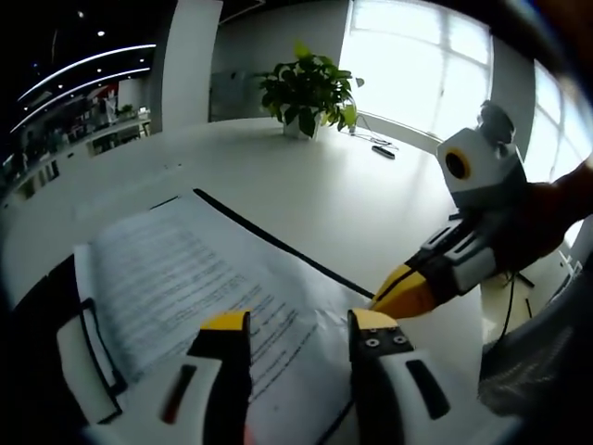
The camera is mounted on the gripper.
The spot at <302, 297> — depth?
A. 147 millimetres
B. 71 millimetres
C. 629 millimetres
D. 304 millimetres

A.

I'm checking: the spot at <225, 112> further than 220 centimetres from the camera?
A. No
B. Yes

B.

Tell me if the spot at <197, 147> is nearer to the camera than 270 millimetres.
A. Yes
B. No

B.

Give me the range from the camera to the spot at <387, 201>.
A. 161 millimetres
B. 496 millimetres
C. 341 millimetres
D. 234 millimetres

C.

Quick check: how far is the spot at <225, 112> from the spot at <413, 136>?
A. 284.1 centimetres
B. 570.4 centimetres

A.

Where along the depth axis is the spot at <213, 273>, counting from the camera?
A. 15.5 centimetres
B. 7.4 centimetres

A.

